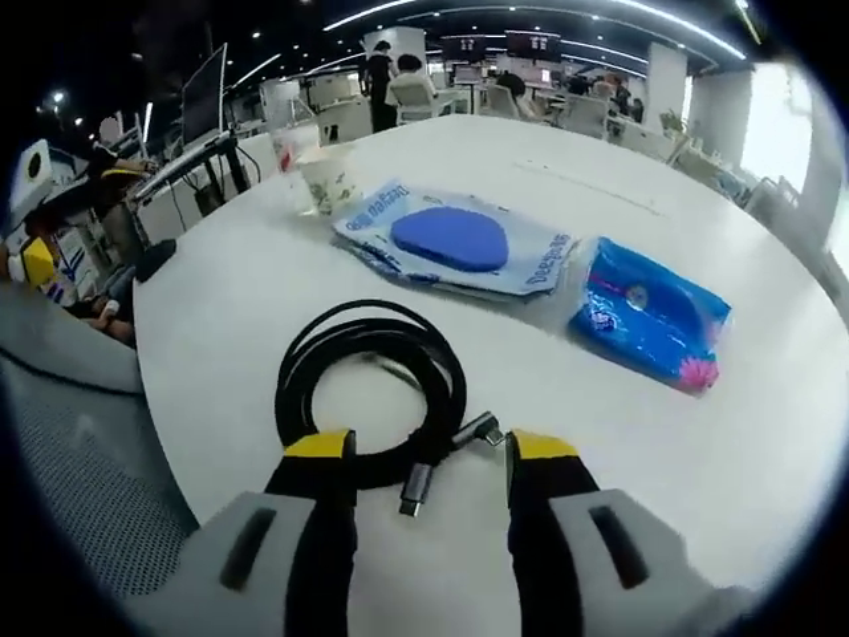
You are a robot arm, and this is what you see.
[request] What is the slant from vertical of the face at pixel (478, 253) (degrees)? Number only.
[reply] 86
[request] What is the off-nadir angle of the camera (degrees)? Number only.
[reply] 42
